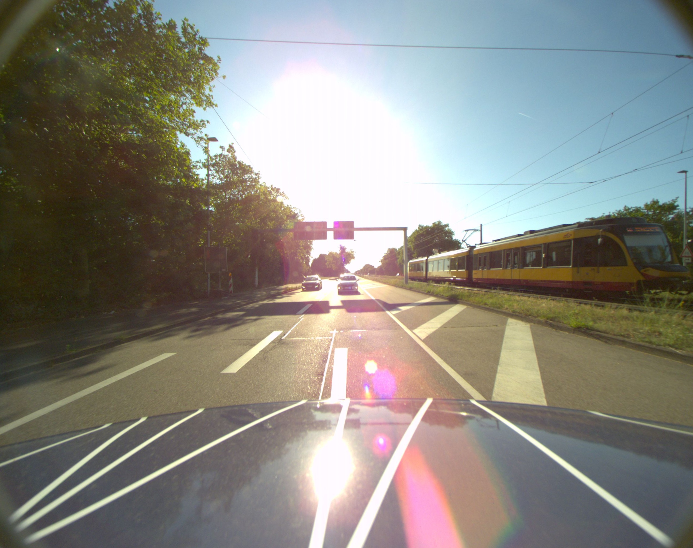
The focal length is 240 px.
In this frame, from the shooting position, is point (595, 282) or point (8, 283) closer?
point (8, 283)

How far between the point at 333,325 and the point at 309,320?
1.45 metres

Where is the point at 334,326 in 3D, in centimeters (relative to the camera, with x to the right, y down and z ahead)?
(-42, 160, 783)

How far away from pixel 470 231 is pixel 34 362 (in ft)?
85.4

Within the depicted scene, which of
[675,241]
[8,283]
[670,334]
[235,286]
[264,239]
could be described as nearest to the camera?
[670,334]

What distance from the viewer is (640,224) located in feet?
31.5

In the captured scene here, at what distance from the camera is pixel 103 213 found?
24.6 ft

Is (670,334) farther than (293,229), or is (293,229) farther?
(293,229)

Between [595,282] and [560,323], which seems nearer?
[560,323]

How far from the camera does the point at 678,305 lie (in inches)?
392

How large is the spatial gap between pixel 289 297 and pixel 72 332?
11.8m

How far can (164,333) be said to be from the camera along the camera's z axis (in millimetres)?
7275

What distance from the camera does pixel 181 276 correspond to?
14.5m

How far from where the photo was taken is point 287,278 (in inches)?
1533

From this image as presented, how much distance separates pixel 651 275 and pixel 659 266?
42 centimetres

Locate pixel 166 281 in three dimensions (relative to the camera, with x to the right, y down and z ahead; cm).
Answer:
(-1049, 28, 1406)

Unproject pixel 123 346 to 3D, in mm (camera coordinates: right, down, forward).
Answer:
(-5461, 1699, 5912)

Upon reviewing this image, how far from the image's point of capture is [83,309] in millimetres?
9148

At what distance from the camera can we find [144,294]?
13405 millimetres

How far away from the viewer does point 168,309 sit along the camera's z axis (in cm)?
1154

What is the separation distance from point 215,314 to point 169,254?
22.3 feet

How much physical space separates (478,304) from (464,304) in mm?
637

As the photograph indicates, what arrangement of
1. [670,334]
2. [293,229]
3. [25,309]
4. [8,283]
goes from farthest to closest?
[293,229] > [25,309] > [8,283] > [670,334]
